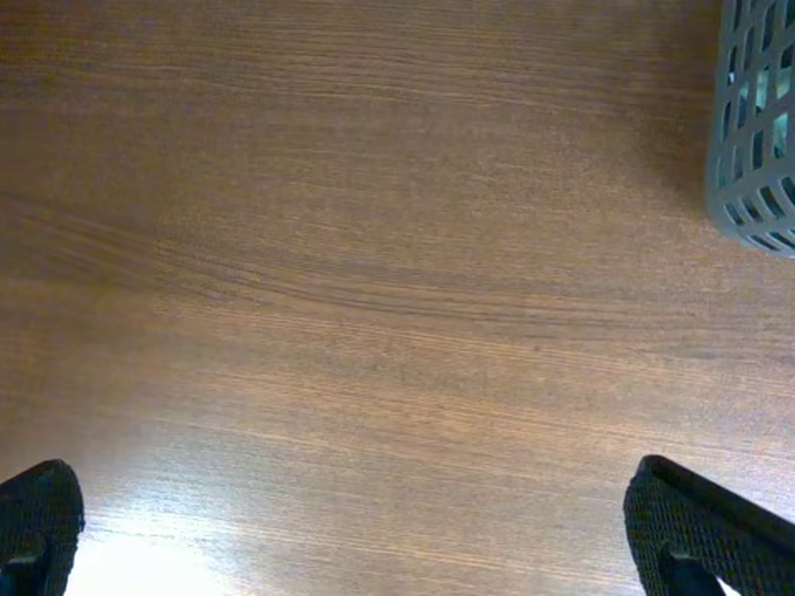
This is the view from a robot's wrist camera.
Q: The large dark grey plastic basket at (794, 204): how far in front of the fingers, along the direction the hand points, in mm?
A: About 188 mm.
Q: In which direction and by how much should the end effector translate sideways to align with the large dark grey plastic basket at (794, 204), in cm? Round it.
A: Right by 21 cm.
